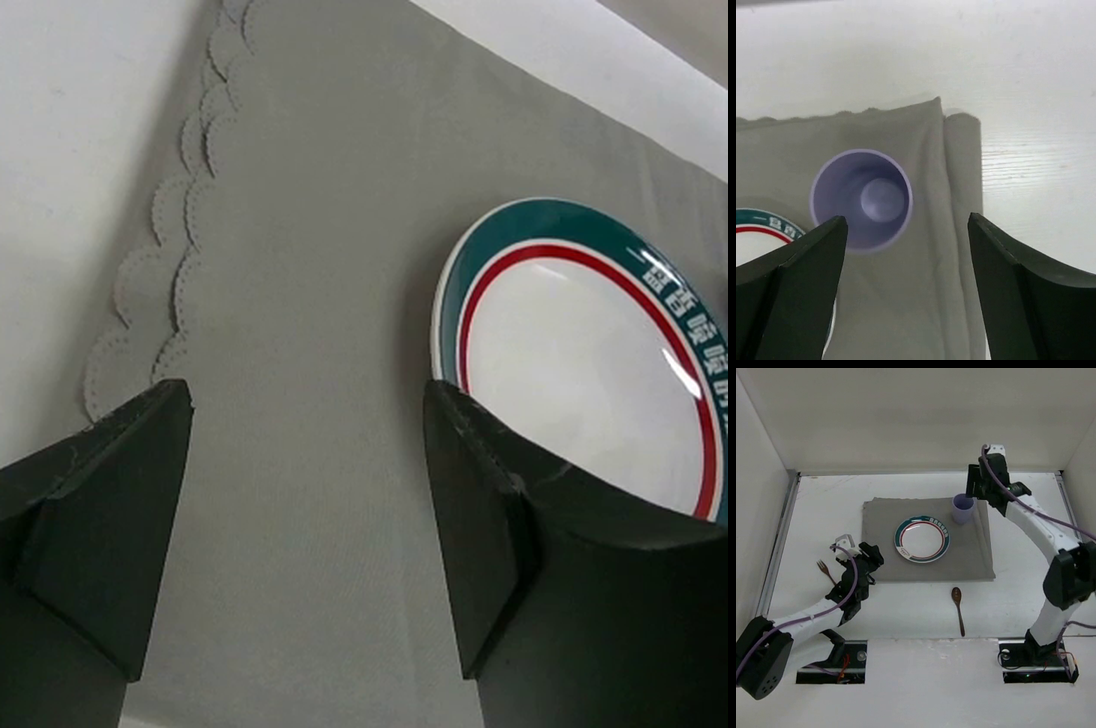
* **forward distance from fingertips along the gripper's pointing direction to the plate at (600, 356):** 11.8 centimeters
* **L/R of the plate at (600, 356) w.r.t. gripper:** right
